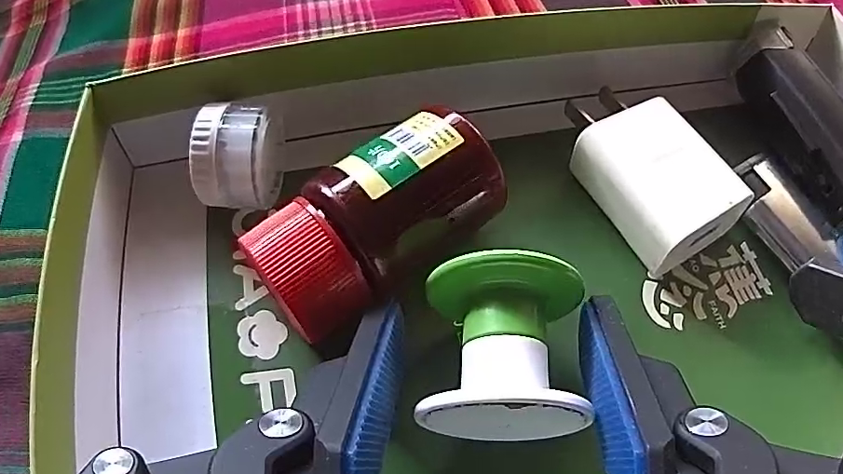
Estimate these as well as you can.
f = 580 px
### If I put my fingers on the right side of the red-capped bottle located at <418, 185>, from the camera's view, are they between the red-capped bottle located at <418, 185> and the white charger located at <651, 173>?
(1) no (2) yes
(2) yes

### Suppose the red-capped bottle located at <418, 185> is to be moved into the white charger located at <651, 173>'s column of the photo. Is the needed shift toward the right?
(1) yes (2) no
(1) yes

